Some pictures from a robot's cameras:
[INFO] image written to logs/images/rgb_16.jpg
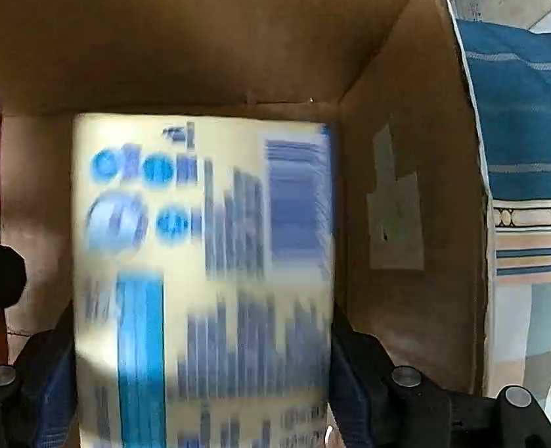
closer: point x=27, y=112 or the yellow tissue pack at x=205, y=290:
The yellow tissue pack at x=205, y=290
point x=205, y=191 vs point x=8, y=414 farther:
Point x=205, y=191
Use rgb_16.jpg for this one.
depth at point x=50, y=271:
17.1 cm
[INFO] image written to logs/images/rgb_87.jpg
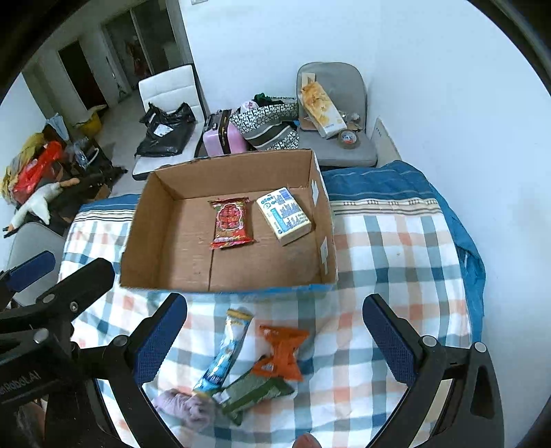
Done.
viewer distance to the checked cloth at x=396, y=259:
35.2 cm
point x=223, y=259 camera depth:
38.8 cm
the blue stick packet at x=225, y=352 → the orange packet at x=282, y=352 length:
9.3 cm
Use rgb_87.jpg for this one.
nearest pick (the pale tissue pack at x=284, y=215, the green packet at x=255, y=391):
The green packet
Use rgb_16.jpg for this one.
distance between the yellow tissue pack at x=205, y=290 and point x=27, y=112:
14.8 cm
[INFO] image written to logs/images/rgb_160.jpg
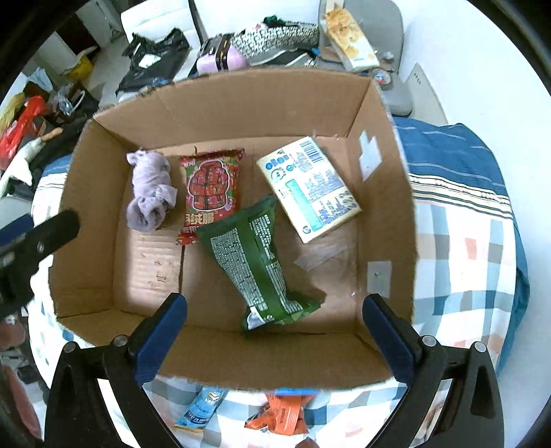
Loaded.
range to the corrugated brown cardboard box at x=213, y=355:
14.6 cm
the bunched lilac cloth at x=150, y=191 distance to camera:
20.0 cm
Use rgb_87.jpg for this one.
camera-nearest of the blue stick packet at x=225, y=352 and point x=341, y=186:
The blue stick packet at x=225, y=352
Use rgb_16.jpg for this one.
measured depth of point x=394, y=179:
12.9 cm
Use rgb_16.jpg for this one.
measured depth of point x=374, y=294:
14.6 cm
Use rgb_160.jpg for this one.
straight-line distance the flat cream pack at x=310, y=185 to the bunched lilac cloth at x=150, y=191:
16.9 cm
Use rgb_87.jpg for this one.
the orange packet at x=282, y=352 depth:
27.9 cm
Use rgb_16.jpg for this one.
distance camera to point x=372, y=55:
13.1 cm
